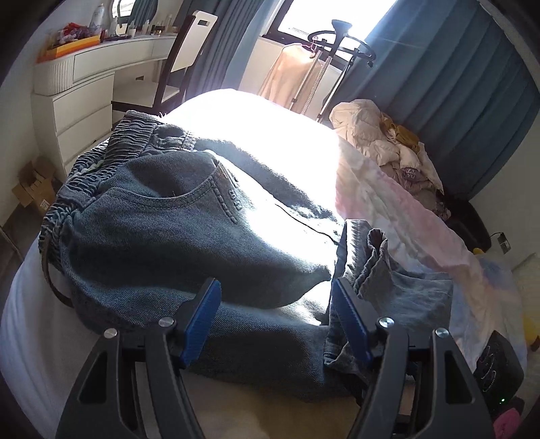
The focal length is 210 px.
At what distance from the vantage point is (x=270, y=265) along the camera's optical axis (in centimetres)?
18.9

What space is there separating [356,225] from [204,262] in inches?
8.87

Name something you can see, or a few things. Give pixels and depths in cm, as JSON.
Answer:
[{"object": "soft bed", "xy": [290, 122], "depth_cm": 48.9}]

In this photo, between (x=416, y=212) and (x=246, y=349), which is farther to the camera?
(x=416, y=212)

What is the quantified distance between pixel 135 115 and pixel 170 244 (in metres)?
0.172

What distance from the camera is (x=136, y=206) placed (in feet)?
0.397

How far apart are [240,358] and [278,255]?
102 mm

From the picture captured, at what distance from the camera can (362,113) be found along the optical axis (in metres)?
0.995

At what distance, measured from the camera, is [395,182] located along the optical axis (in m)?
0.587

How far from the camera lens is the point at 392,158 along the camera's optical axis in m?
1.012

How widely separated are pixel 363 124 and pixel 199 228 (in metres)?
1.163

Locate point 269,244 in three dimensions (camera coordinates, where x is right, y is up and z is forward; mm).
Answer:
(-5, -17, 201)

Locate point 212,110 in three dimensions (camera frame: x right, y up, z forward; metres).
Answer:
(-0.143, 0.269, 0.410)

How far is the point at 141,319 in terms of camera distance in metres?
0.098

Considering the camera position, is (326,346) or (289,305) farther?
(289,305)

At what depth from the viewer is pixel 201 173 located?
0.180m

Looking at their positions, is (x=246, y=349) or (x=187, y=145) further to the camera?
(x=187, y=145)

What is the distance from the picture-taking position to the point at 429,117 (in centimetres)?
109.5
